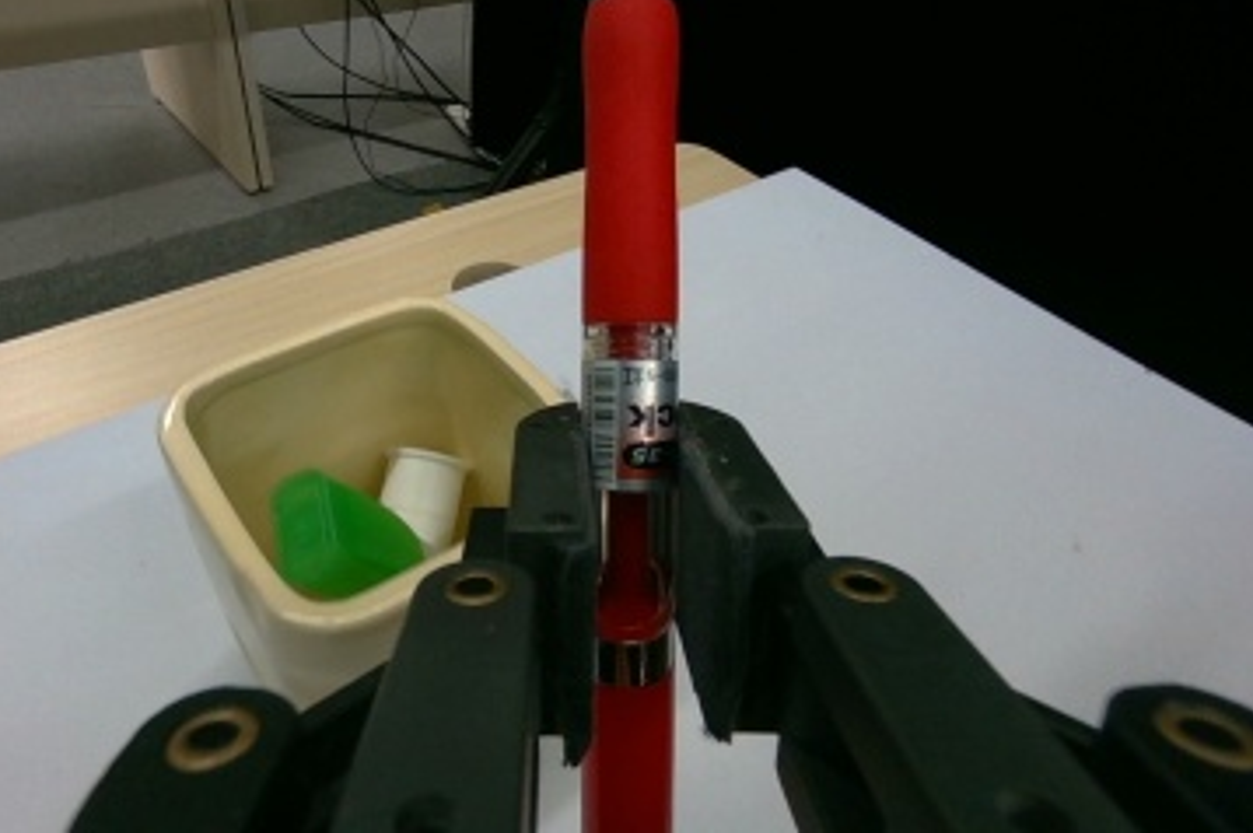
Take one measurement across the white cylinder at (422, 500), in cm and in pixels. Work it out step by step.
True span ≈ 2.1 cm
Opposite edges: (384, 492), (456, 508)
Span in pixels = √((456 − 384)² + (508 − 492)²) = 74 px
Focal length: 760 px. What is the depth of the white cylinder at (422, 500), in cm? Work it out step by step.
Distance = focal length × true span ÷ span in pixels = 760 × 2.1 ÷ 74 = 21.6 cm
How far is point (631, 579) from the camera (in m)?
0.092
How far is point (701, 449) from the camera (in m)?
0.092
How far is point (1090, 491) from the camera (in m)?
0.344
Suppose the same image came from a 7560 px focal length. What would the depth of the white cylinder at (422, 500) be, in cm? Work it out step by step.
Distance = focal length × true span ÷ span in pixels = 7560 × 2.1 ÷ 74 = 214.5 cm
